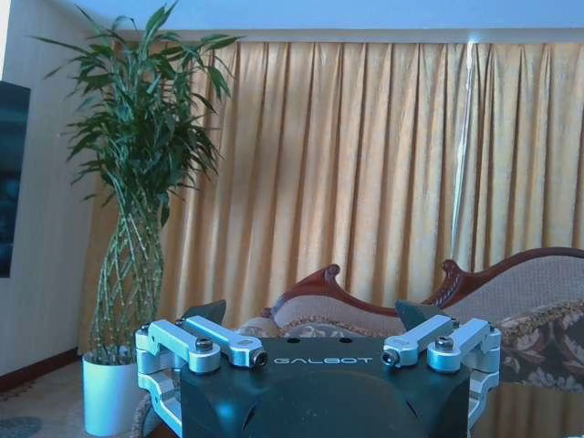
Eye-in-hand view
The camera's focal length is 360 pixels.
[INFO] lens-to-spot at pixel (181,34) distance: 239cm
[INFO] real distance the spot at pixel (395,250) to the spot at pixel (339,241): 35cm
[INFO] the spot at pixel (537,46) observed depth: 224cm
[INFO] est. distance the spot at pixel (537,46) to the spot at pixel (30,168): 319cm
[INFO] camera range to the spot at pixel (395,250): 227cm
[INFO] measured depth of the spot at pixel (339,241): 234cm
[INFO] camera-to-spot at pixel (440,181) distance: 224cm
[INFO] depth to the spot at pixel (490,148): 225cm
